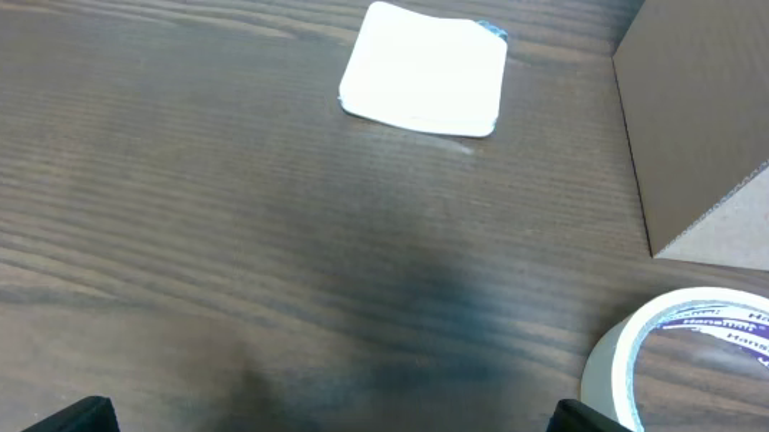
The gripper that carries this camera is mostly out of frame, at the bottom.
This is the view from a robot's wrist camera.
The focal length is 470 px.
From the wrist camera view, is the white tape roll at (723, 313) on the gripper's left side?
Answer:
no
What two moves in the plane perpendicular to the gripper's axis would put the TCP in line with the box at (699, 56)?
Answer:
14.8 cm to the right; 6.4 cm up
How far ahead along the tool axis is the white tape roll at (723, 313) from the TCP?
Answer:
7.4 cm
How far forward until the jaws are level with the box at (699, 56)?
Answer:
12.9 cm
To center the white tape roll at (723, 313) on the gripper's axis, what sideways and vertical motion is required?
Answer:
14.7 cm to the right; 2.1 cm down
